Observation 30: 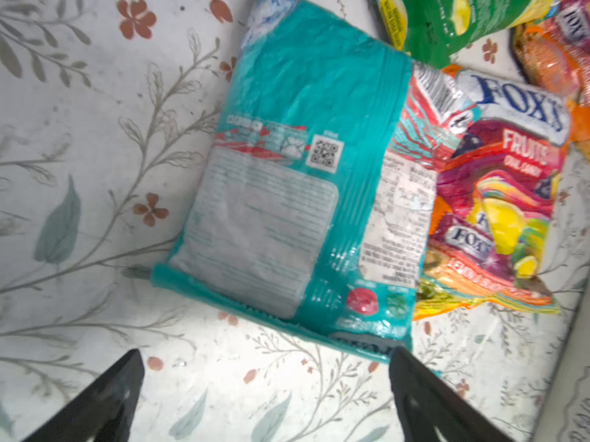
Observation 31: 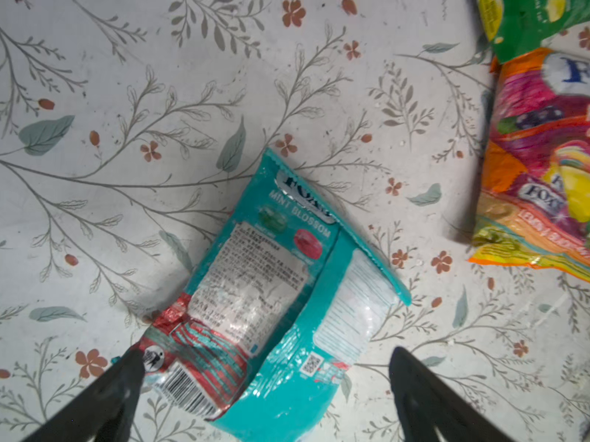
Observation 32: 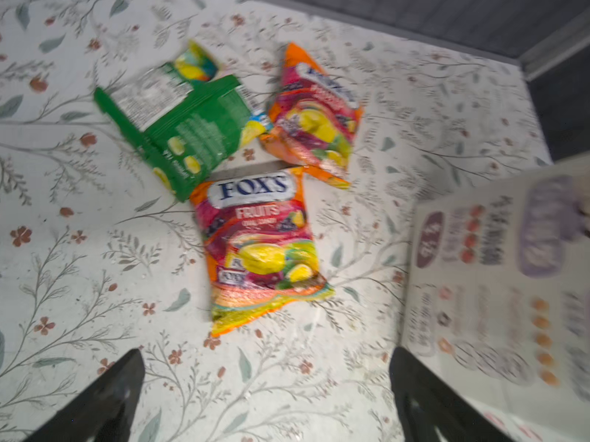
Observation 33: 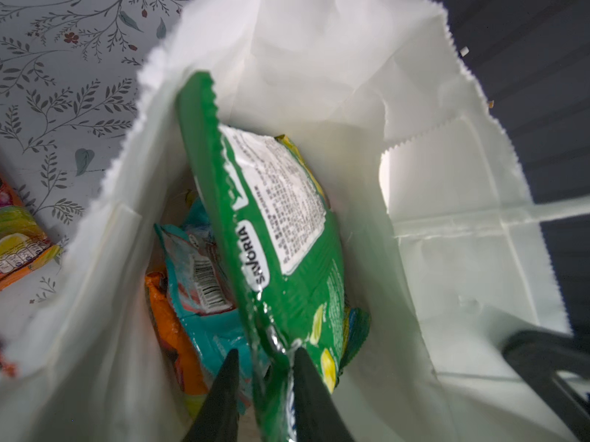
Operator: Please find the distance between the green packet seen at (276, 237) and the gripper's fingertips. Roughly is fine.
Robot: Approximately 46 millimetres.
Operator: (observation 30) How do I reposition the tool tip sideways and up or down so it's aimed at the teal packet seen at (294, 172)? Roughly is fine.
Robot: Right: 13 millimetres, then up: 60 millimetres.
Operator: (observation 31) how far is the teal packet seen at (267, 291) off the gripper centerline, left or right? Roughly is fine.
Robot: Right: 3 millimetres.
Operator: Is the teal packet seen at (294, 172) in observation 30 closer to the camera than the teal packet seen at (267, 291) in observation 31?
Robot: Yes.
